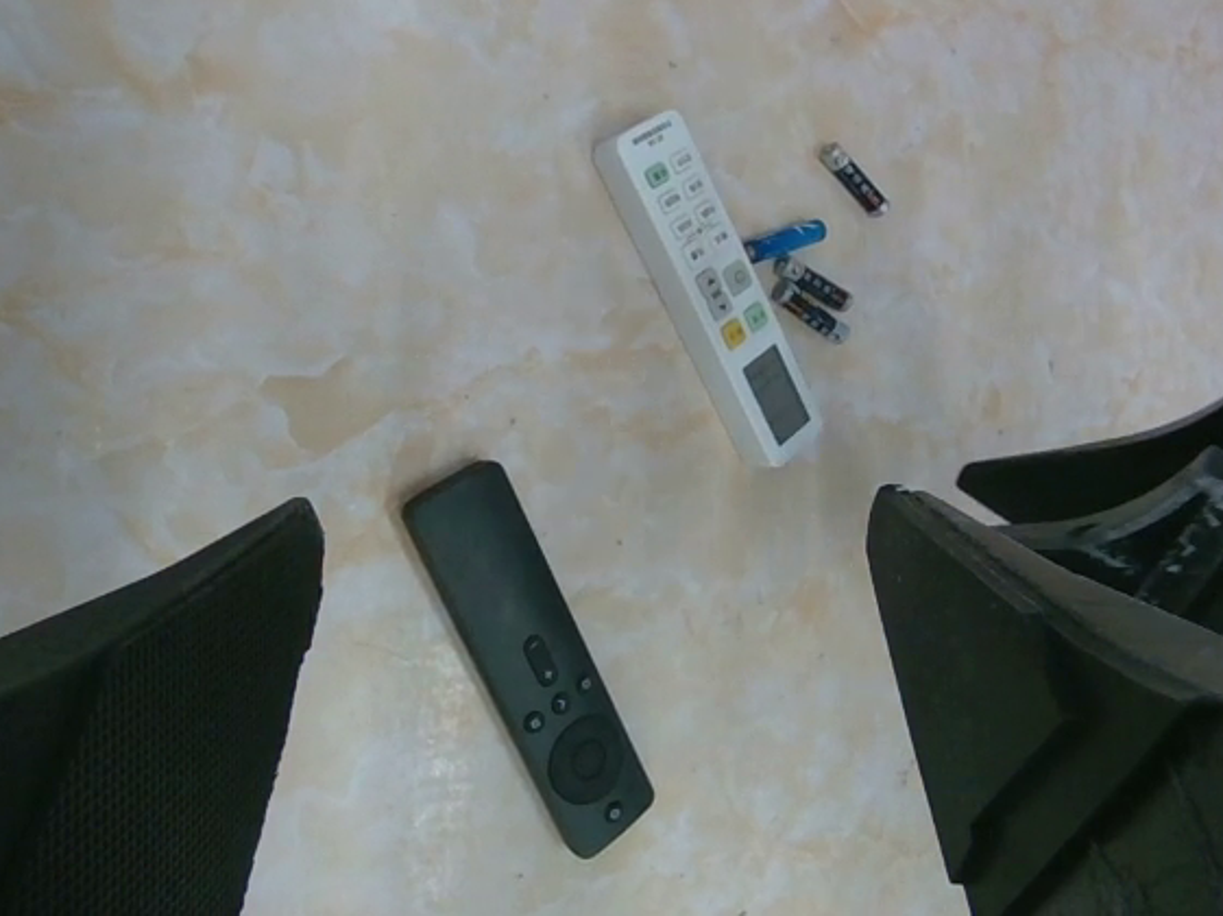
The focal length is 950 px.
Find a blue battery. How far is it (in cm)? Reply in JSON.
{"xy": [794, 238], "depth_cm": 41.3}
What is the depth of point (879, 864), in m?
0.443
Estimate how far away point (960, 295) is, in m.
0.487
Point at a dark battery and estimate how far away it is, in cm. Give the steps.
Location: (833, 153)
Endpoints: (825, 147), (883, 212)
Apparent size = sqrt((883 - 825)^2 + (212 - 147)^2) = 87 px
Real size: about 4.3 cm
Depth = focal length * real size / apparent size = 950 * 4.3 / 87 = 47.0 cm
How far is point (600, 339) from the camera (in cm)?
36.9
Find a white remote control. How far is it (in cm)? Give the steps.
Location: (652, 173)
Endpoints: (632, 127), (791, 457)
Apparent size = sqrt((791 - 632)^2 + (457 - 127)^2) = 366 px
Real size: about 14.9 cm
Depth = focal length * real size / apparent size = 950 * 14.9 / 366 = 38.7 cm
